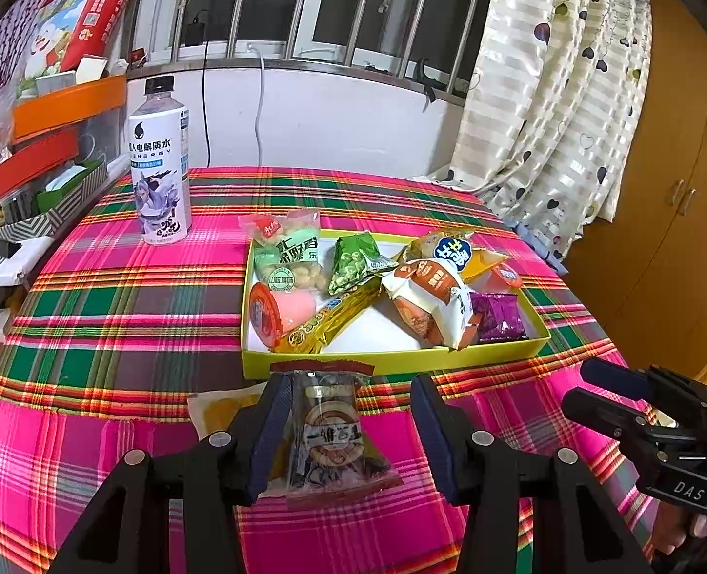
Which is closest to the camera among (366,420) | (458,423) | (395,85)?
(458,423)

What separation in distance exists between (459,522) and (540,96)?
34.37 inches

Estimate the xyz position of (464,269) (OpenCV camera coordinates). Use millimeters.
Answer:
(107, -18, 276)

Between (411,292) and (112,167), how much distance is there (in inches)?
27.02

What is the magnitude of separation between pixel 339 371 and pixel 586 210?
106.5 centimetres

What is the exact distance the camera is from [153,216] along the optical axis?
0.849ft

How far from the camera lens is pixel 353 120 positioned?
0.672 meters

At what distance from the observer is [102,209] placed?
32.9 cm

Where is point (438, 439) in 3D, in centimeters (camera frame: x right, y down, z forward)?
(2.6, 4.6, 8.0)

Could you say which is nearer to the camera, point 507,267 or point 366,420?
point 366,420

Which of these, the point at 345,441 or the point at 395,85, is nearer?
the point at 345,441

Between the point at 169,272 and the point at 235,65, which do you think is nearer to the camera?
the point at 169,272

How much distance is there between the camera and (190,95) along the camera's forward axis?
20.61 inches

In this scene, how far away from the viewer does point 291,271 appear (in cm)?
23.9

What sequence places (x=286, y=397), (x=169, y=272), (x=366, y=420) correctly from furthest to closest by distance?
1. (x=169, y=272)
2. (x=366, y=420)
3. (x=286, y=397)

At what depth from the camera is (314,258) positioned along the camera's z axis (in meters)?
0.239

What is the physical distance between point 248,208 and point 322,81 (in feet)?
1.445

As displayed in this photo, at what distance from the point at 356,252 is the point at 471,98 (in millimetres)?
595

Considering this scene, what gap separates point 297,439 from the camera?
14.8cm

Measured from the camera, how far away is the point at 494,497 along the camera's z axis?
0.166 feet

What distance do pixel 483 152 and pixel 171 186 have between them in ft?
2.107

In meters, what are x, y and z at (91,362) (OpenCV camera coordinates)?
(-0.207, 0.055, 0.164)

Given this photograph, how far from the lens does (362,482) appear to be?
14.5 centimetres
